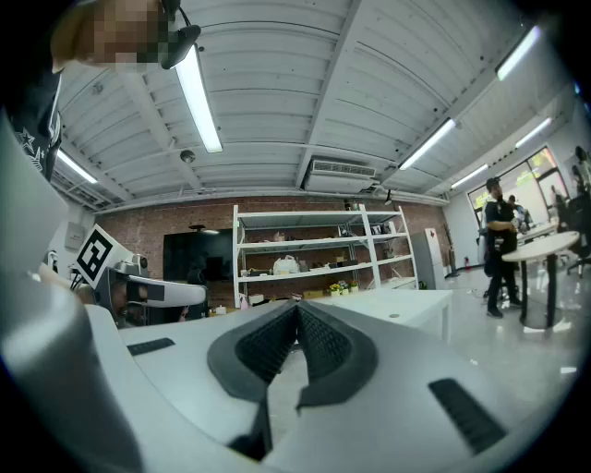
- viewer distance to the spot at 333,293: 1.91 m.
- the spot at 288,175 depth value: 2.65 m.
- measured depth of the spot at 354,190: 2.78 m.
- lens-to-spot at 384,247 distance: 2.75 m.
